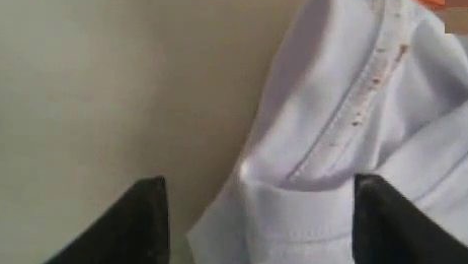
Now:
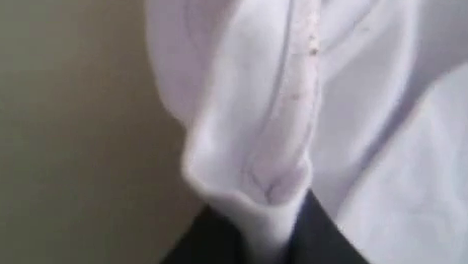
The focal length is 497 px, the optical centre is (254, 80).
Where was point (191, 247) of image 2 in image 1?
on the gripper
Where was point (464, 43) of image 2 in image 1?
out of view
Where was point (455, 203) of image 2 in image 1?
out of view
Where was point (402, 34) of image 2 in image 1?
out of view
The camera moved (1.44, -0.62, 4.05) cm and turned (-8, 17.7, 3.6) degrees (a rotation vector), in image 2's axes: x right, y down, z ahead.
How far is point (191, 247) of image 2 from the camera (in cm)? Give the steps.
In image 1: it moves with the camera, so can't triangulate
Estimated depth: about 8.6 cm
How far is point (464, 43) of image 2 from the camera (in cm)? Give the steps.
In image 1: out of view, so can't triangulate
Estimated depth: about 18.1 cm
